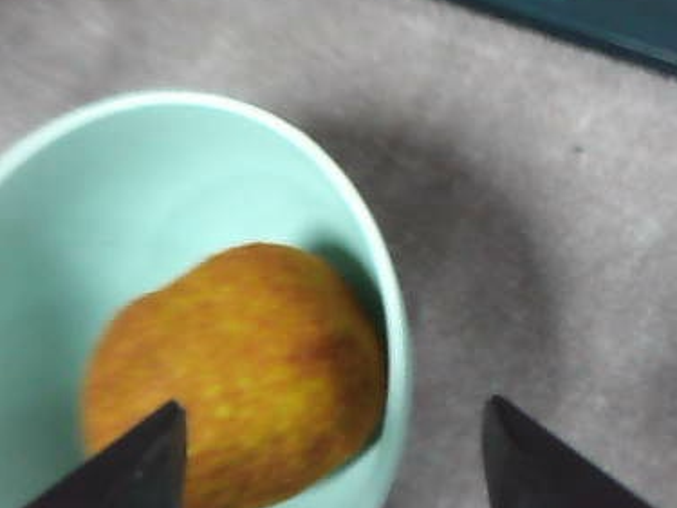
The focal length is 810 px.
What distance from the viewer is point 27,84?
0.870ft

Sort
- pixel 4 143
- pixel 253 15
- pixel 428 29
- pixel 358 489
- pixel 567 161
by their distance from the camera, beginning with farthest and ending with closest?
1. pixel 4 143
2. pixel 253 15
3. pixel 428 29
4. pixel 567 161
5. pixel 358 489

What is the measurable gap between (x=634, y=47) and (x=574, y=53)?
1.5cm

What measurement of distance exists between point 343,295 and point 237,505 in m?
0.049

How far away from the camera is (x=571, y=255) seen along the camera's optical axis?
19.3cm

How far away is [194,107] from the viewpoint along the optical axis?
17.6 centimetres

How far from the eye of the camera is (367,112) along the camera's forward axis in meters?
0.220

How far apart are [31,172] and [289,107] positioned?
0.074 metres

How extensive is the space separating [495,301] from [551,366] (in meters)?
0.020

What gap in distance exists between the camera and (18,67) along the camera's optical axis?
268 millimetres

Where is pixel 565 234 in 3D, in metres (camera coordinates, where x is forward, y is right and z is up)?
(0.195, 0.054, 0.005)

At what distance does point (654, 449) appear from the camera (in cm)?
17.8

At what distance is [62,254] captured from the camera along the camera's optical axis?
0.207m

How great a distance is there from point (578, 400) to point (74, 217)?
128mm

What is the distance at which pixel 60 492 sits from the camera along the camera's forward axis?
9.4cm

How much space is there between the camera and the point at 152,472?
10.4cm

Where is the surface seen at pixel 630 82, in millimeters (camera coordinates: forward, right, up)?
(198, 71, 42)

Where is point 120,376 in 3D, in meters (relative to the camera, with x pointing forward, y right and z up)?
(0.171, -0.046, -0.026)

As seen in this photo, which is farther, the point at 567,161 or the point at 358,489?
the point at 567,161

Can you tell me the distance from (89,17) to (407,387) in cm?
17.8

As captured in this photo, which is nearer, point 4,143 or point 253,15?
point 253,15

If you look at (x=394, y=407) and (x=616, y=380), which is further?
(x=616, y=380)

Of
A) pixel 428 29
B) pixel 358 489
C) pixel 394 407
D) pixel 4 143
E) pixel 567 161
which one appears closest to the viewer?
pixel 394 407
